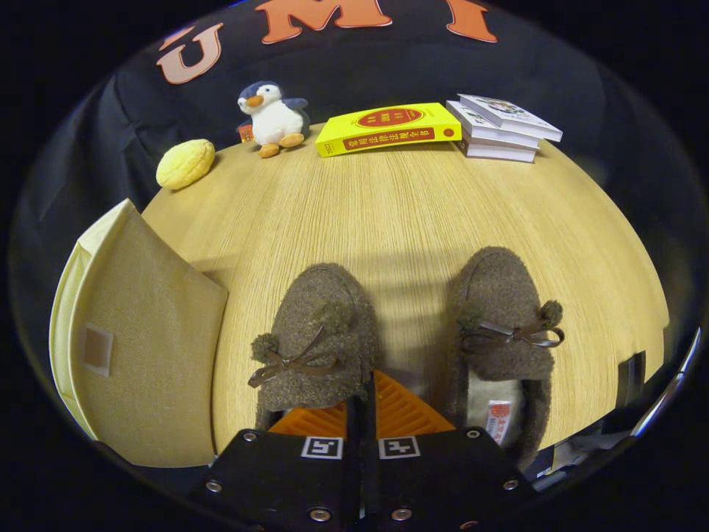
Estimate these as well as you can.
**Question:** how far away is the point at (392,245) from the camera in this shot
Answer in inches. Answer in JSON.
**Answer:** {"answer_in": 11}

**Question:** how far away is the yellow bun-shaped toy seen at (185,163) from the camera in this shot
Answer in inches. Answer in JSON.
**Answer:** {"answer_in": 17}

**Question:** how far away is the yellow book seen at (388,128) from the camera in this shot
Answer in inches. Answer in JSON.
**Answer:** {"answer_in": 14}

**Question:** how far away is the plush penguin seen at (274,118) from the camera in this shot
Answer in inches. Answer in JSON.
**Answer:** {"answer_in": 16}

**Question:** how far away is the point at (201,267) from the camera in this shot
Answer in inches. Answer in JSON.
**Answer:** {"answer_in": 13}

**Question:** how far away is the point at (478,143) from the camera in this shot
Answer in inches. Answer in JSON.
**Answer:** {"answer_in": 13}

